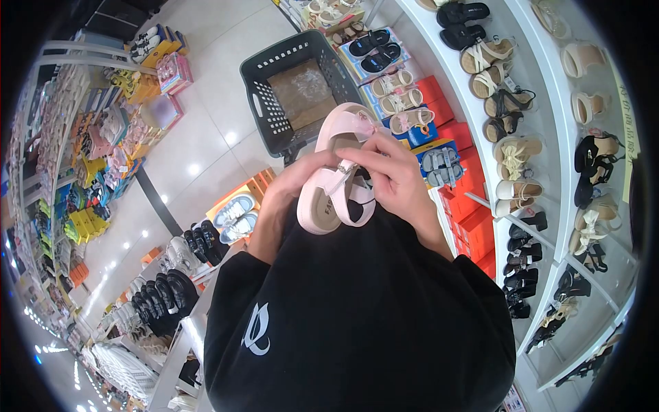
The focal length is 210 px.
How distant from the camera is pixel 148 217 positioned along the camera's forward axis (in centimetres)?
139.4

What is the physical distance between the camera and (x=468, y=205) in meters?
1.08

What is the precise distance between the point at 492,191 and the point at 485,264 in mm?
798

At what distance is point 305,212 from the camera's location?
0.28 m

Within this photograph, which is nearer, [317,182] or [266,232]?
[317,182]

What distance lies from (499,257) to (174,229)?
7.227 ft

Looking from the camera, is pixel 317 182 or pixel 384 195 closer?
pixel 384 195

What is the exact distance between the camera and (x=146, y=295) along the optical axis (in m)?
0.60

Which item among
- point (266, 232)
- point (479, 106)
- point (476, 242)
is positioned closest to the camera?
point (266, 232)

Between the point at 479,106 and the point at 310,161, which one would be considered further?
the point at 479,106

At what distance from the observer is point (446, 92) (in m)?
0.97

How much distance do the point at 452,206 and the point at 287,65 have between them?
1267 millimetres

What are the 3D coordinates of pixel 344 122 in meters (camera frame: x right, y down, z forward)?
(0.032, -0.122, 0.296)

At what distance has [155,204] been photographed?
1314mm

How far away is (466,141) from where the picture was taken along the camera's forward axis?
101.2cm

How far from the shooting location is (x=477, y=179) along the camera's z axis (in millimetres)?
983

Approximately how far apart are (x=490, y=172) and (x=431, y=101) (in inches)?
22.31

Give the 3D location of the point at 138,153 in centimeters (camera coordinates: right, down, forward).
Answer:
(-135.4, -37.7, 107.8)

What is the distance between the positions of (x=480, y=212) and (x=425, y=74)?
0.91 meters

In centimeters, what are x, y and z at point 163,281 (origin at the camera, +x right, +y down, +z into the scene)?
(-59.7, 28.9, 58.6)

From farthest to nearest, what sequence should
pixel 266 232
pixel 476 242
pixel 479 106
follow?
pixel 476 242, pixel 479 106, pixel 266 232

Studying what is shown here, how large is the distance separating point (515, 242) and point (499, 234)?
0.14 metres

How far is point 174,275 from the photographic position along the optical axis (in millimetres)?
604
